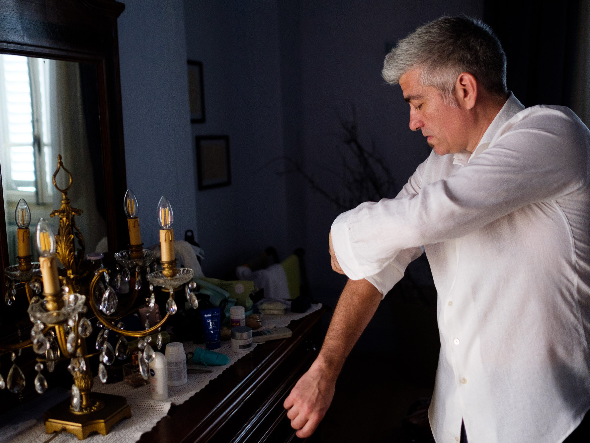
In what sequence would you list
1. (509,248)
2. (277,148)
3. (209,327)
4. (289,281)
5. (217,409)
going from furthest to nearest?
(277,148)
(289,281)
(209,327)
(217,409)
(509,248)

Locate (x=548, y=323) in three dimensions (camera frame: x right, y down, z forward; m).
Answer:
(0.56, 0.22, 1.17)

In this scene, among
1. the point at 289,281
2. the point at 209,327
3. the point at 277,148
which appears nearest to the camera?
the point at 209,327

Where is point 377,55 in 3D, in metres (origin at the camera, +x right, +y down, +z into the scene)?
(0.60, -1.23, 3.93)

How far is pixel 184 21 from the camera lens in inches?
105

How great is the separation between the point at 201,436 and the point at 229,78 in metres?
2.82

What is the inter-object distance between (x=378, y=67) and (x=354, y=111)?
0.36 m

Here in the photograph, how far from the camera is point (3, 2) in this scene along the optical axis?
1490mm

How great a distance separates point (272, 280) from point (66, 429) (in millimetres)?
1977

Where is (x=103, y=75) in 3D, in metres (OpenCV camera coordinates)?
(-0.68, -0.52, 1.89)

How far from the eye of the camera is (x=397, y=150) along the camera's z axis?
3.99 meters

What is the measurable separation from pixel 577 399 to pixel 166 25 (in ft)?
6.81

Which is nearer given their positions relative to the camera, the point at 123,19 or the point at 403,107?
the point at 123,19

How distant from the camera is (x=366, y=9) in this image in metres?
3.92

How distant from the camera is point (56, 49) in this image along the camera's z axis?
1678 mm

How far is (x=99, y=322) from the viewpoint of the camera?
5.68 feet

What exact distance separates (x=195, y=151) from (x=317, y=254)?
148 cm

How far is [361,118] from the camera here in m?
4.04

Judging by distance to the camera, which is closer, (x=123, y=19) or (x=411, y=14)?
(x=123, y=19)

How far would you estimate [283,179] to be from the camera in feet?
13.9

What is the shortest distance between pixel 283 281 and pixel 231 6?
6.33 ft

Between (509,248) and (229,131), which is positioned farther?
(229,131)

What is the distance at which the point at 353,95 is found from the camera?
13.2ft
